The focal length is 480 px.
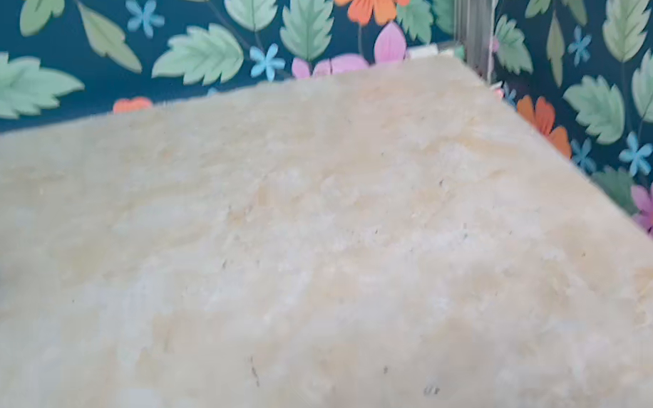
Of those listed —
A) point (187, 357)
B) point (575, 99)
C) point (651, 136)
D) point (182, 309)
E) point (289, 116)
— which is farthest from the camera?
point (289, 116)

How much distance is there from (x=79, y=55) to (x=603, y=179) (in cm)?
45.4

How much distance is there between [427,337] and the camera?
0.25 meters

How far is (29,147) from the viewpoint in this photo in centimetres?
46.0

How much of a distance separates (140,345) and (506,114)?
335mm

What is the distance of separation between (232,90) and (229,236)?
0.712ft

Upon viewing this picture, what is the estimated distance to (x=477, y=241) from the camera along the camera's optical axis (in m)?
0.30

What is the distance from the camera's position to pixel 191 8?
1.546 feet

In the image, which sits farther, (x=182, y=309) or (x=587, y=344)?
(x=182, y=309)

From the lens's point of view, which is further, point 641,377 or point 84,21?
point 84,21

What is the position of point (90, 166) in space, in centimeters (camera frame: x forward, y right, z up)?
(42.3, -17.3, 2.4)

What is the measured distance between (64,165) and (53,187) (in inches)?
1.25

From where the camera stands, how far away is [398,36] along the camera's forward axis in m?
0.53

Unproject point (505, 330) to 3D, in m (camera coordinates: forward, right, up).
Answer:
(0.241, 0.097, -0.063)

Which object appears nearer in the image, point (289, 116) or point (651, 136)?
point (651, 136)

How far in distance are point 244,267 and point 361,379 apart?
0.353 feet

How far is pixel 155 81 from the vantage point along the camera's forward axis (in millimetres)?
491

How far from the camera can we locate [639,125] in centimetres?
32.3

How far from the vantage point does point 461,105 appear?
17.47 inches

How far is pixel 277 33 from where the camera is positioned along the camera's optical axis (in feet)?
1.63

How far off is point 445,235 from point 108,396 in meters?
0.20

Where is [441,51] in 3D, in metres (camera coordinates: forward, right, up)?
(0.541, 0.135, 0.161)

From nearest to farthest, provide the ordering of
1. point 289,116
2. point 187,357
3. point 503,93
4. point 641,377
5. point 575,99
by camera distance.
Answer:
1. point 641,377
2. point 187,357
3. point 575,99
4. point 289,116
5. point 503,93
